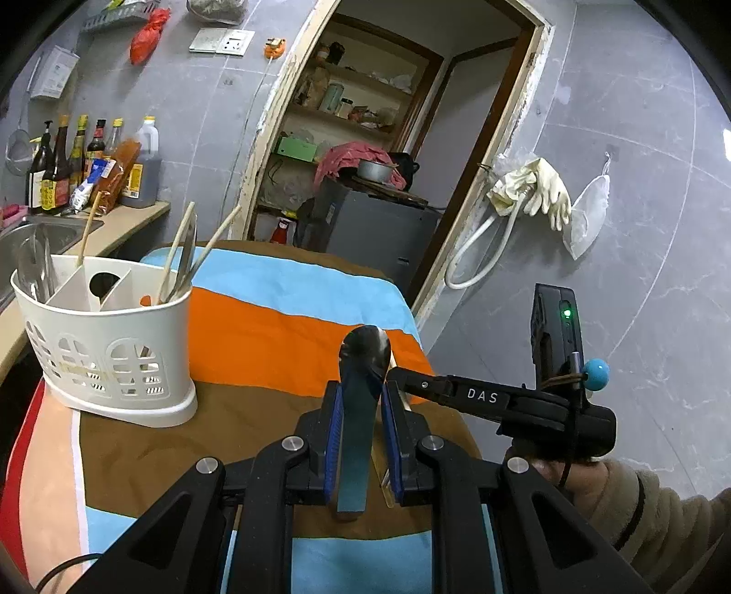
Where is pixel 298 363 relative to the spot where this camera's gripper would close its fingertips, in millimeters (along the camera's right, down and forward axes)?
(-76, 20, 204)

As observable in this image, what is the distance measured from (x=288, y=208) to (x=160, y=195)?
4.466 feet

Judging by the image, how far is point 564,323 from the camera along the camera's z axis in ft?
0.492

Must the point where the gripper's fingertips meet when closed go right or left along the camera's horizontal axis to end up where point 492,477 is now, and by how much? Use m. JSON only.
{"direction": "right", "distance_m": 0.038}

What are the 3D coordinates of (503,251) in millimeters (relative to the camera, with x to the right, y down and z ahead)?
(494, -235, 868)

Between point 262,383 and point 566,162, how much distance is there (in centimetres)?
100.3

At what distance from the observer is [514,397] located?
0.140 metres

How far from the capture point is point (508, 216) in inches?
30.37

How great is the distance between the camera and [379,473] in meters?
0.244

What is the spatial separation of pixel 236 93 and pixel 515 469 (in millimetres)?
866

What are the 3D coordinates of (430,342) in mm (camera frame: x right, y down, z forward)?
(293, 98, 1163)

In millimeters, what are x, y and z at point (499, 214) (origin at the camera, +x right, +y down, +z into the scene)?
(446, -336, 788)

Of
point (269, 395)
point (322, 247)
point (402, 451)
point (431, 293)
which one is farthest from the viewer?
point (322, 247)

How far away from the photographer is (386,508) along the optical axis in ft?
0.690

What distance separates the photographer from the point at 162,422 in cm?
19.2

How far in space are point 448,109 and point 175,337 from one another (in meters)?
1.895

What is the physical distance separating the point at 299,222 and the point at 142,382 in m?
1.731

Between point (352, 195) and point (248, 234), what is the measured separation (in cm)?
48.2

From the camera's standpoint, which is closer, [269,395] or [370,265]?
[269,395]

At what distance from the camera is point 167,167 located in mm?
567

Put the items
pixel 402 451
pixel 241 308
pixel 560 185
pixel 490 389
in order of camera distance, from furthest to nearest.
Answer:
pixel 560 185, pixel 241 308, pixel 490 389, pixel 402 451

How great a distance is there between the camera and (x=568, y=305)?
15.2cm

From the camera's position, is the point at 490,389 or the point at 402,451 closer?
the point at 402,451

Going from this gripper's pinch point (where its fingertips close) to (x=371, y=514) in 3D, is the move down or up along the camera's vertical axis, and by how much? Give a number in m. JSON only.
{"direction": "down", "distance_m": 0.133}

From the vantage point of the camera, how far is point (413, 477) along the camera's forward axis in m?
0.068

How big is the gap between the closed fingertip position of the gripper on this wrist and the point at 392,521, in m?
0.160

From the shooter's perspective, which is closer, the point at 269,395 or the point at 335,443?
the point at 335,443
